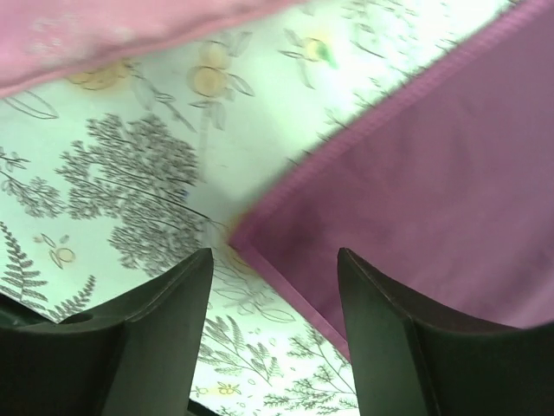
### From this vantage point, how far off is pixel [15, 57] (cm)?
About 10.4 cm.

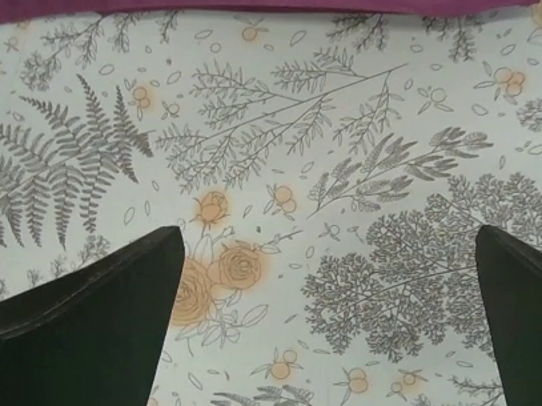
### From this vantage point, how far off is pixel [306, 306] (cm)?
About 31.6 cm.

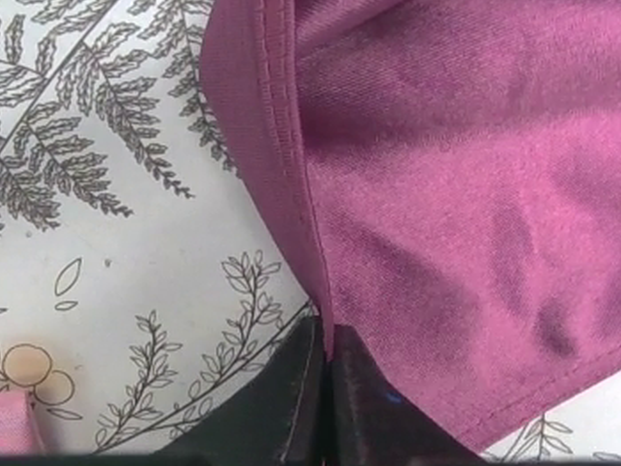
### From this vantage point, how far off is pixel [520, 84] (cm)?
About 14.3 cm.

